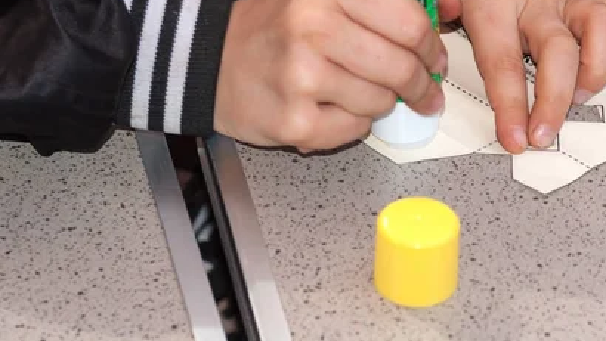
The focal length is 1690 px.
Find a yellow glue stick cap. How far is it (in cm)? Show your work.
Location: (417, 253)
Endpoints: (414, 306), (419, 198)
Span in the image = √((419 - 414)² + (306 - 198)²) = 108 px
Actual span ≈ 3.6 cm
Depth = focal length × actual span / span in the image = 1690 × 3.6 / 108 = 56.3 cm
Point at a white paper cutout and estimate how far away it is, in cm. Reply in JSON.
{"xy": [572, 136], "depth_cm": 64.1}
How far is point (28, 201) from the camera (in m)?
0.610
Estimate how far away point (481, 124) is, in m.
0.648
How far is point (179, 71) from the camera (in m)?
0.617
